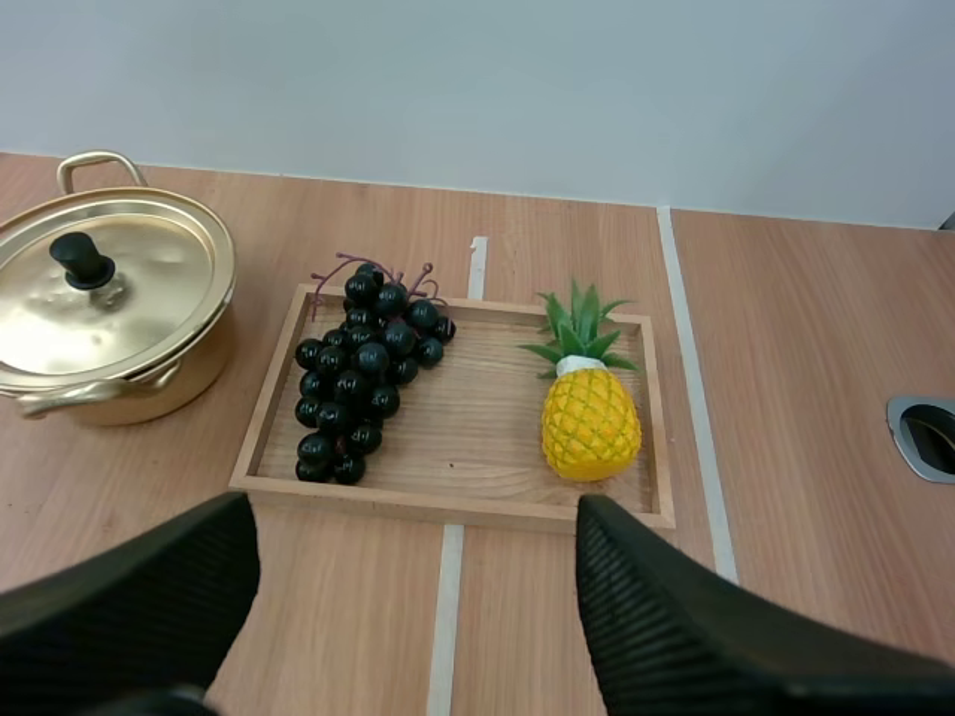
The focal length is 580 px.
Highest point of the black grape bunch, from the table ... 0.06 m
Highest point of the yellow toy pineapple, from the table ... 0.07 m
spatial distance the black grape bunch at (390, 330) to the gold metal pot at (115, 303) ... 0.16 m
